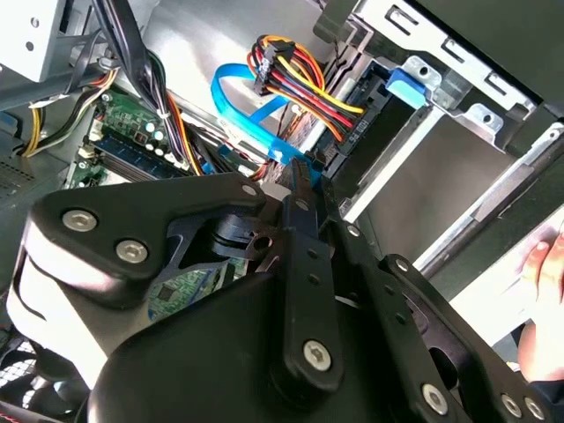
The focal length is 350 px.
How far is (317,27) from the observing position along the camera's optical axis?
4.94 inches

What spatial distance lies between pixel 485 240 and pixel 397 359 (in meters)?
0.112

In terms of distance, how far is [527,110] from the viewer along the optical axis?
0.449 ft

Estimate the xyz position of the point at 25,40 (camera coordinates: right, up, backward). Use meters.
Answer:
(-0.103, 0.068, -0.139)

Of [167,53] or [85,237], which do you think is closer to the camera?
[85,237]

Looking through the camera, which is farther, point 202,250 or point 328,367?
point 202,250

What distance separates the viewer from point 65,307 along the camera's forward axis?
2.65 inches

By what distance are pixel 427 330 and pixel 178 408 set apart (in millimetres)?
80

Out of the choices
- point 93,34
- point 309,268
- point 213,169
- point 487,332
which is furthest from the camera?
point 487,332

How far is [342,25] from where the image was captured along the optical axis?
0.125m

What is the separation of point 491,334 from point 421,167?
292mm

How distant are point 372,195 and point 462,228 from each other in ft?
0.146

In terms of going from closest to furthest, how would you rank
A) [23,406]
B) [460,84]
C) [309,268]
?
1. [309,268]
2. [460,84]
3. [23,406]

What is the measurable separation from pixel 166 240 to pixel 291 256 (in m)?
0.031

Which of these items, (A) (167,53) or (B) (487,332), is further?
(B) (487,332)

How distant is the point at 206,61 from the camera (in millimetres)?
292

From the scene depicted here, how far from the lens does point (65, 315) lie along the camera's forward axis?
68 millimetres

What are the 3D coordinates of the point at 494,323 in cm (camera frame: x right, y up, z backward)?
(25.9, -13.9, -41.8)

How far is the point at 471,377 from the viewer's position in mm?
89

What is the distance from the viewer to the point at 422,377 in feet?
0.233

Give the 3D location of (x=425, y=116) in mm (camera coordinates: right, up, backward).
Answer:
(64, 41, -154)

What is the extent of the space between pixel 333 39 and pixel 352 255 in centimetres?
7.8

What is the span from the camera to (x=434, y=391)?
69mm
